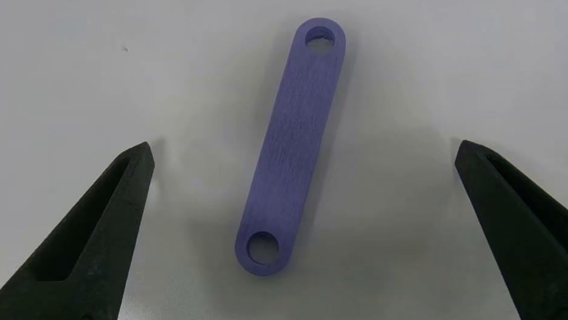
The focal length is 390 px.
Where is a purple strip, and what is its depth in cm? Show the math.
Location: (309, 80)
Endpoints: (255, 274), (327, 19)
Size in the image = √((327 − 255)² + (274 − 19)²) = 265 px
True size ≈ 8.8 cm
Distance from the camera = focal length × true size / size in the image = 390 × 8.8 / 265 = 13.0 cm
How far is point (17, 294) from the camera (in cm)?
7.0
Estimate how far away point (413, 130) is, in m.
0.132
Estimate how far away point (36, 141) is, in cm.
14.1
